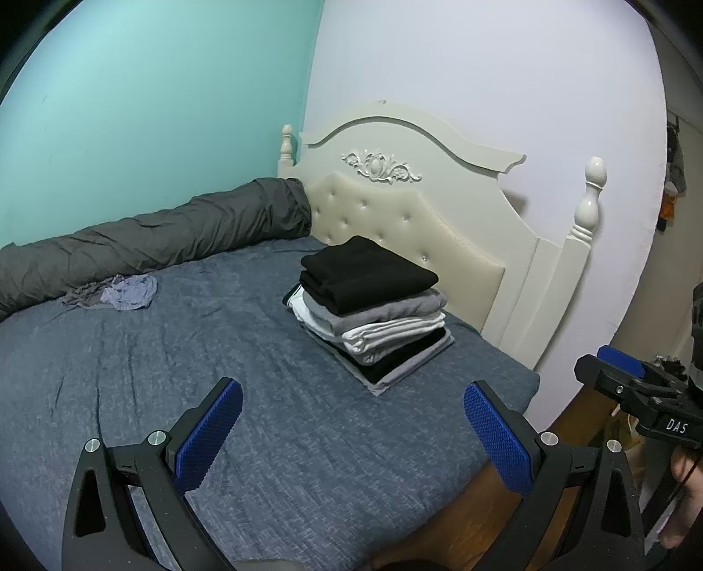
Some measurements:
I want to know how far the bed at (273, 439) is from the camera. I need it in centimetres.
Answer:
About 42.5 cm
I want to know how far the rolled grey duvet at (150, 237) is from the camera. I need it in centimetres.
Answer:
About 84.3 cm
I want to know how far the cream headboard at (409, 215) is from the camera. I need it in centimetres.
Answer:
About 80.9 cm
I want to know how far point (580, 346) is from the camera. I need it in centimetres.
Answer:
About 55.5 cm
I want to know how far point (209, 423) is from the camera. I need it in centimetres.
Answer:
About 8.0 cm
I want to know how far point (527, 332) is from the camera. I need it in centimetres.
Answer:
About 60.8 cm
